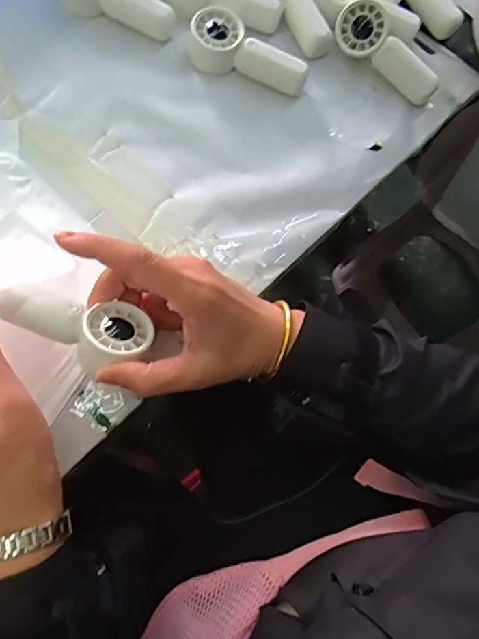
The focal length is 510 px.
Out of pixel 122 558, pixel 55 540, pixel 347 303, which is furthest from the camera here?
pixel 347 303

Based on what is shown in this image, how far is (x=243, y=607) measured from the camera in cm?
35.1

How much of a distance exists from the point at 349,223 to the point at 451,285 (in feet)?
0.948

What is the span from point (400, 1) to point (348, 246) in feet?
2.686

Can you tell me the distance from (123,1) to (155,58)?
0.178ft

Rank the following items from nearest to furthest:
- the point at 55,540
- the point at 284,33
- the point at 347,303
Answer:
the point at 55,540
the point at 284,33
the point at 347,303

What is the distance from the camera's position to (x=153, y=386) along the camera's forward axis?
317 mm

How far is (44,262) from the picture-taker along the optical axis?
338 mm

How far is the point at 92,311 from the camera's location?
333 mm

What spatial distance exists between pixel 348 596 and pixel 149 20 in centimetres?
46.8

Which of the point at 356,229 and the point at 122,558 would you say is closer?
the point at 122,558

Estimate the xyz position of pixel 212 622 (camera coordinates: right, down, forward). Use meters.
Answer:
(-0.019, 0.206, 0.353)

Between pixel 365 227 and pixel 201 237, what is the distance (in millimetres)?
934

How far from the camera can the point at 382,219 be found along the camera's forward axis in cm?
123.8

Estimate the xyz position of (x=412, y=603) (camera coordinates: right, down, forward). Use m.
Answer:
(0.078, 0.128, 0.237)

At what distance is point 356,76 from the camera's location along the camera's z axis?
18.87 inches

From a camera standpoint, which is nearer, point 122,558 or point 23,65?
point 122,558

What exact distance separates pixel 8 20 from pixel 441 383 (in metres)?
0.474

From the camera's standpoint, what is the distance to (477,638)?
21.0cm

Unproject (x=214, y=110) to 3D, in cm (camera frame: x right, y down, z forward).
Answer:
(-2.2, -18.8, 44.6)

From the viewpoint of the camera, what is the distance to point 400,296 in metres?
1.072

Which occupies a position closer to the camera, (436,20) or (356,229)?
(436,20)

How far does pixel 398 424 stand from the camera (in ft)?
1.249
